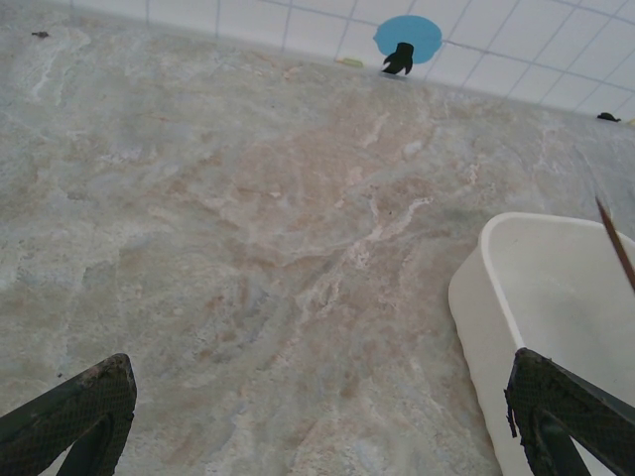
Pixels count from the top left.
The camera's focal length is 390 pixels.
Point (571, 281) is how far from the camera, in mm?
Roughly 330 mm.

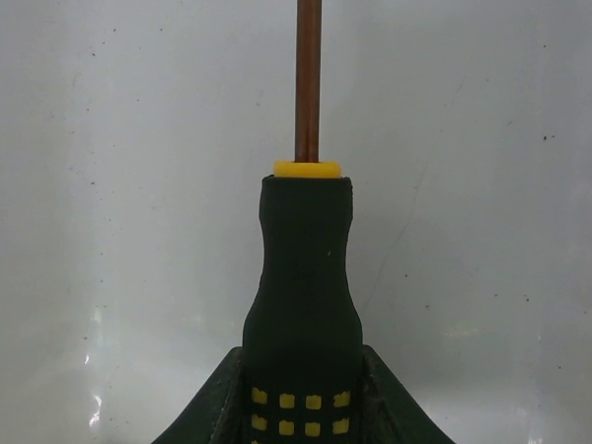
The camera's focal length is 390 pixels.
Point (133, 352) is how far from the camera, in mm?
Roughly 119 mm.

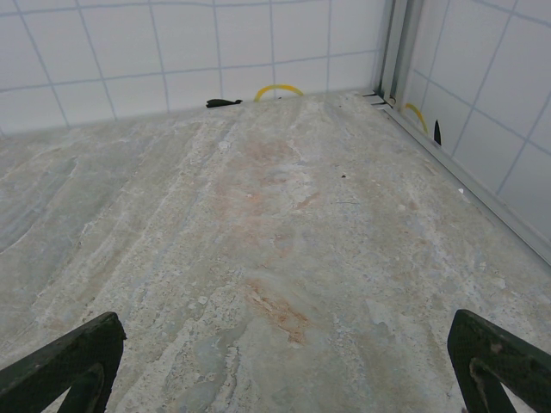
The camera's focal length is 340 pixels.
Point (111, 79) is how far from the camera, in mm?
Roughly 419 mm.

